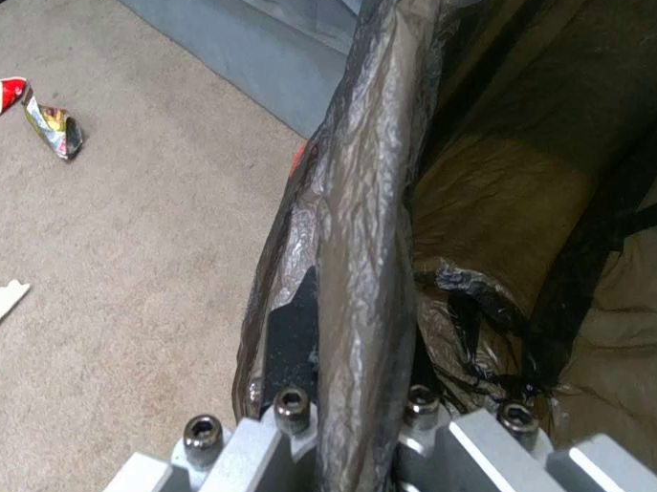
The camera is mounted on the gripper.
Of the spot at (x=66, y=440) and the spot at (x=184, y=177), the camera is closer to the spot at (x=66, y=440).
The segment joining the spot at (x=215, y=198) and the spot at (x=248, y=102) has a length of 8.3 inches.
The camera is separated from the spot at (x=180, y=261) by 28.3 inches.
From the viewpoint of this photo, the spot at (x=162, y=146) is 34.5 inches away.
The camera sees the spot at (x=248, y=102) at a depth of 36.5 inches.
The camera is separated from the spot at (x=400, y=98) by 4.6 inches.
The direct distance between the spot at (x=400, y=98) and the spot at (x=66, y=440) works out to 24.1 inches.
